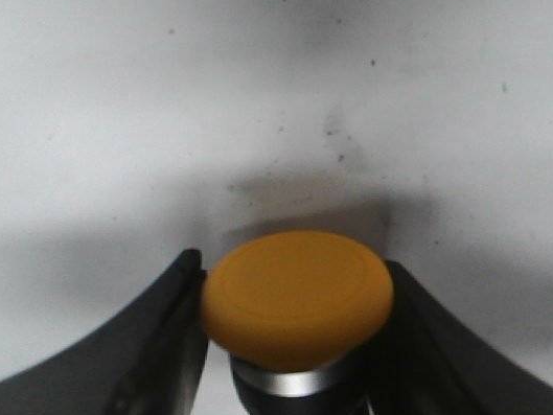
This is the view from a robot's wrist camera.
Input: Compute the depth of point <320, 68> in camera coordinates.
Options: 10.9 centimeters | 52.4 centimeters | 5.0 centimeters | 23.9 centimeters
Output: 10.9 centimeters
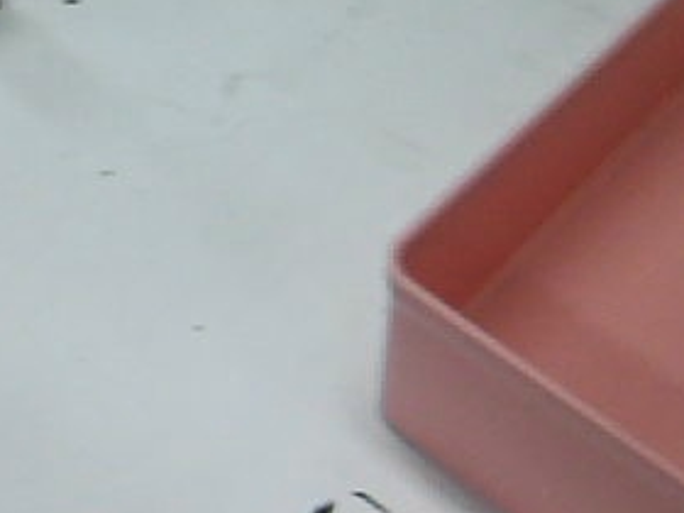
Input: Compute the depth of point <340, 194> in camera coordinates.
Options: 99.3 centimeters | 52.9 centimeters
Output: 52.9 centimeters
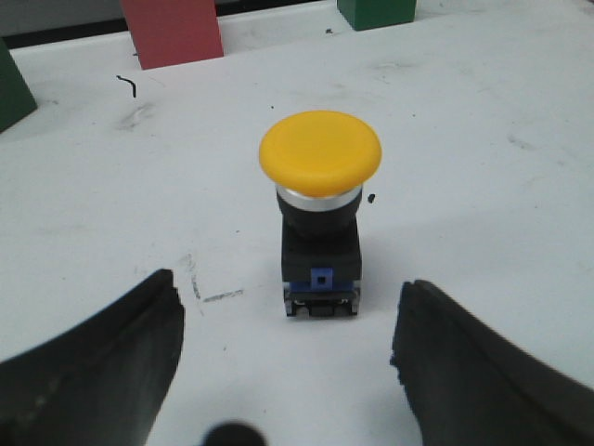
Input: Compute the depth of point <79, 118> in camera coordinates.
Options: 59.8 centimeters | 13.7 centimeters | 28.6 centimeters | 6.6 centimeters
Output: 28.6 centimeters
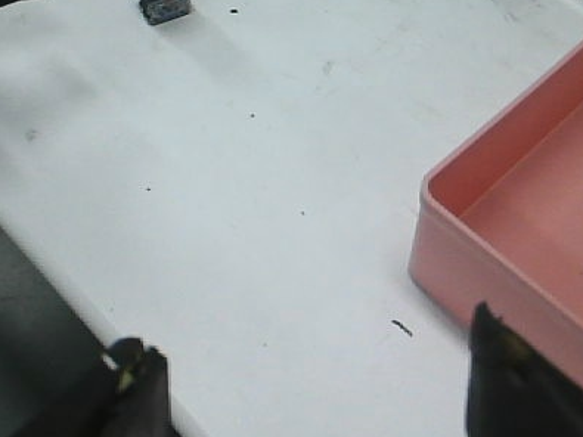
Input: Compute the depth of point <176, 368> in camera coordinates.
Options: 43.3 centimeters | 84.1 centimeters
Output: 43.3 centimeters
